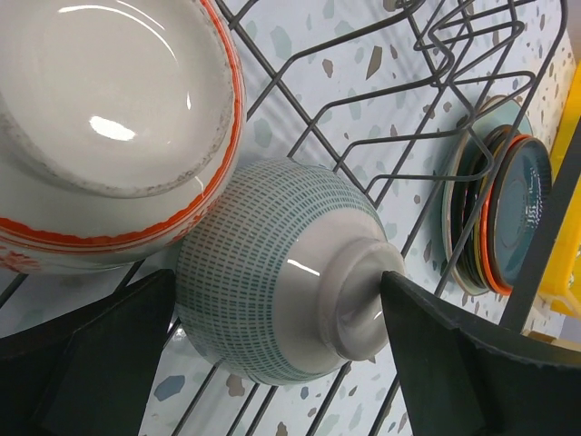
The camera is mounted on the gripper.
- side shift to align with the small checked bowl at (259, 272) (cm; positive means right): -0.5
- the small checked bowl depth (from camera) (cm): 12.2
